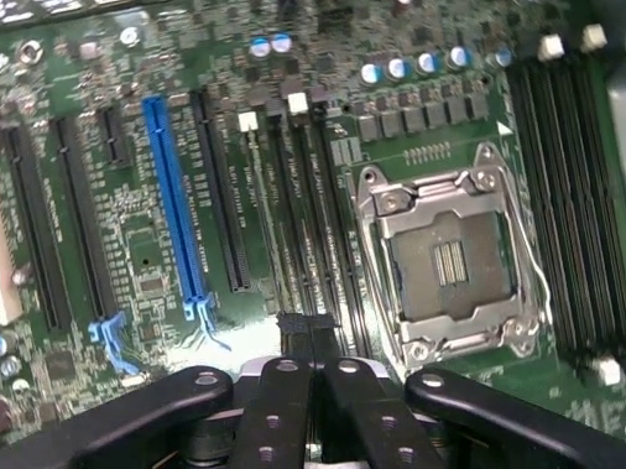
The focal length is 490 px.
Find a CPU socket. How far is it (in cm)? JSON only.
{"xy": [457, 283], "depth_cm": 22.6}
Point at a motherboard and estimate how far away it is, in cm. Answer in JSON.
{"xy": [369, 146], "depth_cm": 22.5}
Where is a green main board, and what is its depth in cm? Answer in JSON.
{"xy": [193, 45], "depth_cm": 21.9}
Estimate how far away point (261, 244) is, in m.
0.223
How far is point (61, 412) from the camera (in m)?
0.220
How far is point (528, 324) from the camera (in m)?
0.227
